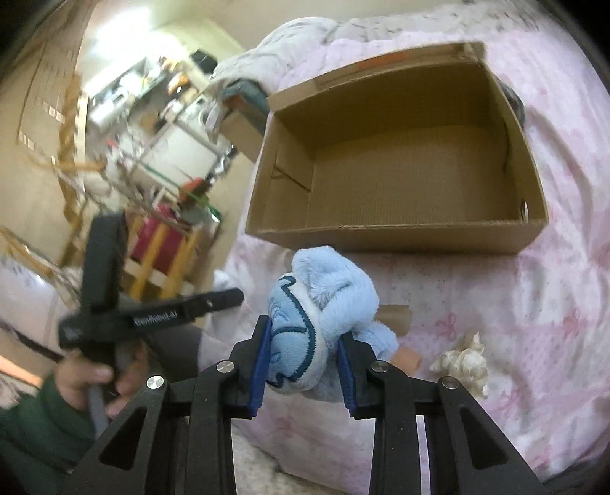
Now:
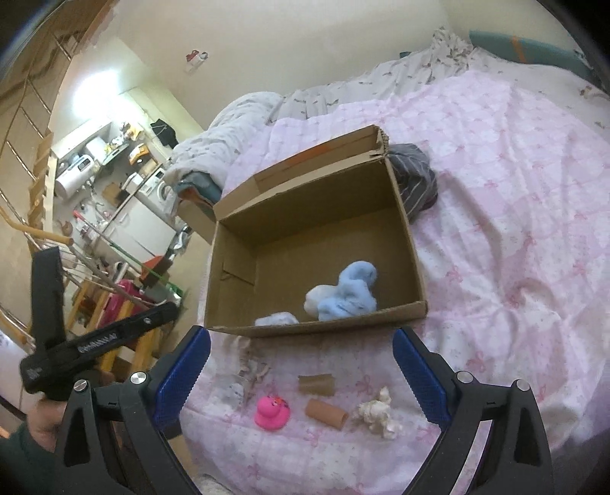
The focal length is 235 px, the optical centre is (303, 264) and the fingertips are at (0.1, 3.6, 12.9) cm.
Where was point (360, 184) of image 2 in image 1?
[448, 87]
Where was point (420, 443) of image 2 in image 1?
[499, 414]
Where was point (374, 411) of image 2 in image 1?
[467, 364]
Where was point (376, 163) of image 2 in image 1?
[470, 64]
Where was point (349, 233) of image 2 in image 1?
[431, 140]
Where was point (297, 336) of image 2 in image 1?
[362, 253]
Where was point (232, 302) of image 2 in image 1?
[283, 205]
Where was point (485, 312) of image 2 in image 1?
[577, 266]
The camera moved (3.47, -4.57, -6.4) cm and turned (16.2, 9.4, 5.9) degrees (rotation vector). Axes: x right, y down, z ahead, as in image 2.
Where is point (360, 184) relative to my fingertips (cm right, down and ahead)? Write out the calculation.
Match in image 1: (448, 87)
Lens distortion: too large to triangulate
Depth ~ 29.6 cm
Right of the camera ~ 7.7 cm
Down from the camera ~ -10.6 cm
Offset = (right, down, depth) - fingertips = (7.7, -10.6, 29.6) - (0.1, 3.6, 12.9) = (7.6, -14.2, 16.7) cm
Between the fingers? no
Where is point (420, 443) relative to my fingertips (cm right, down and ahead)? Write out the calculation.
Match in image 1: (499, 414)
Lens distortion: too large to triangulate
Depth ~ 15.7 cm
Right of the camera ~ 11.4 cm
Down from the camera ~ 17.5 cm
Offset = (right, down, depth) - fingertips = (11.4, 17.5, 15.7) - (0.1, 3.6, 12.9) = (11.3, 13.9, 2.8) cm
Between the fingers? no
